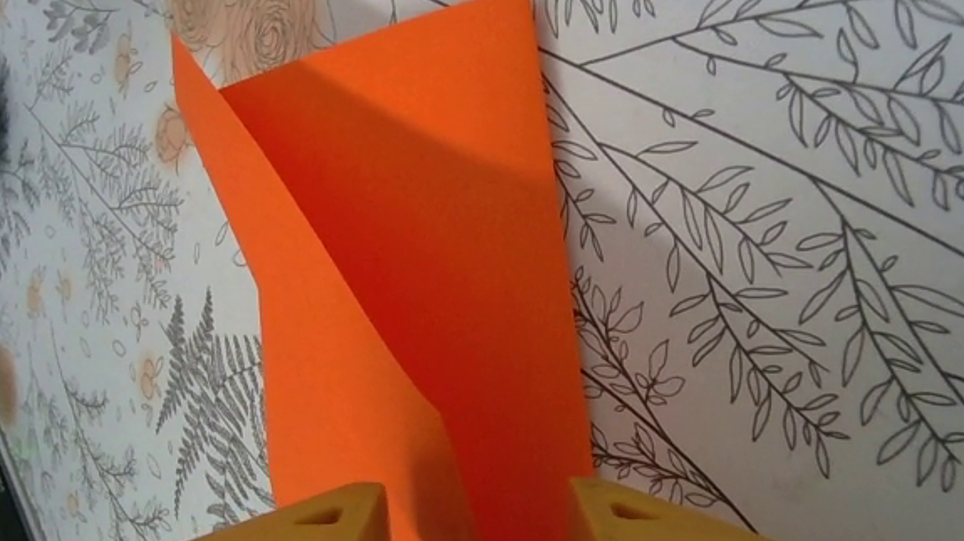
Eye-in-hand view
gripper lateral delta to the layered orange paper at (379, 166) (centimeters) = left 1.9
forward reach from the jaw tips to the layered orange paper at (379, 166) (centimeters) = 5.7
